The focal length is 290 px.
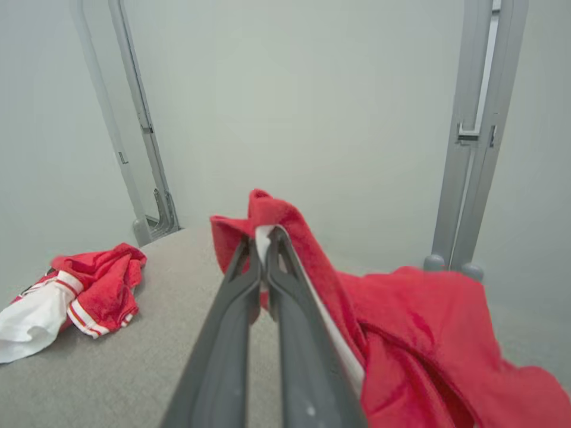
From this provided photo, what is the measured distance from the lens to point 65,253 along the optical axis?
29.03 inches

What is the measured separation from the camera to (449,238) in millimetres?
609

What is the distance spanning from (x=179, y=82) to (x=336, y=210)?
2.049 feet

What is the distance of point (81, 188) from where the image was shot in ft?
2.444

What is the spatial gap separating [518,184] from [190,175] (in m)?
0.912

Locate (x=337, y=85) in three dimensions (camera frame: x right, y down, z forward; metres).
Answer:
(0.106, -0.263, 0.611)

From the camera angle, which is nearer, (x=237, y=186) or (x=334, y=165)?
(x=334, y=165)

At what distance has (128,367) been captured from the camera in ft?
0.875

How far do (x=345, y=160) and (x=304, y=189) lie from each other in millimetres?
143

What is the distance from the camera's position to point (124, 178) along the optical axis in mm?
836

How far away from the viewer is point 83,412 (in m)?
0.229

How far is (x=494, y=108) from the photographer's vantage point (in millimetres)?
485

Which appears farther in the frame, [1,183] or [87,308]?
[1,183]

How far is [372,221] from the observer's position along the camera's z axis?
2.265ft

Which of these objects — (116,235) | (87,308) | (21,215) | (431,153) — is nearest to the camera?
(87,308)

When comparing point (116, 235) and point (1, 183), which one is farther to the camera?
point (116, 235)

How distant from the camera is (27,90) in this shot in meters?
0.610

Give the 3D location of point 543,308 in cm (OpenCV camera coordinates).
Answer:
(45.8, 16.9, 55.3)

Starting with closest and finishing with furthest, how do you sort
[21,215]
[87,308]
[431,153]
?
[87,308]
[431,153]
[21,215]

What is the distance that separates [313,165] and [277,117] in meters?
0.148

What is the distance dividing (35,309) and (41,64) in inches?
25.10

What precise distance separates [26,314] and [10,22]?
679mm

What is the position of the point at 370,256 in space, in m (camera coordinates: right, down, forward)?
(0.202, 0.103, 0.730)
